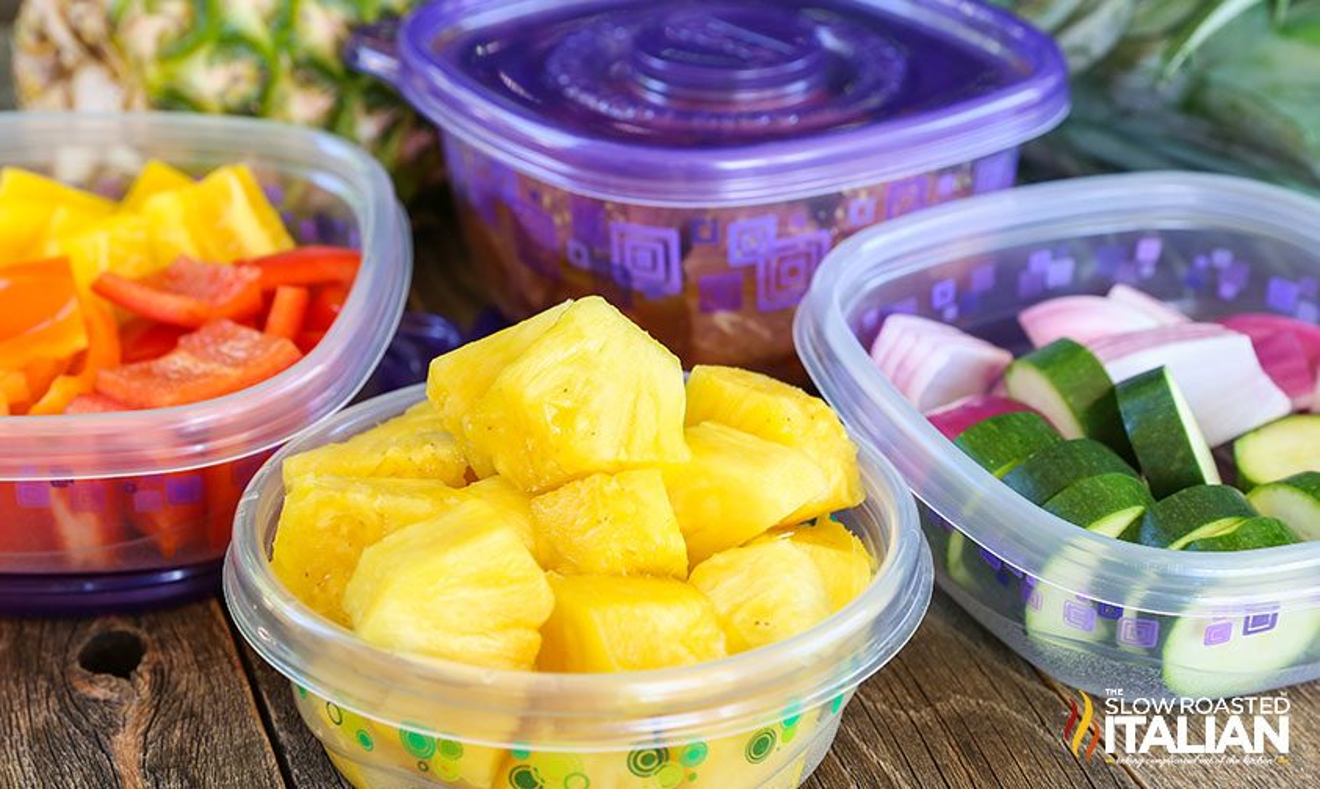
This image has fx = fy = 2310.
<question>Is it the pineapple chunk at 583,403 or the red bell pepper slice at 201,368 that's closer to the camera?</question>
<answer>pineapple chunk</answer>
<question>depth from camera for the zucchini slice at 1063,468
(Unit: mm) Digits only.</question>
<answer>482</answer>
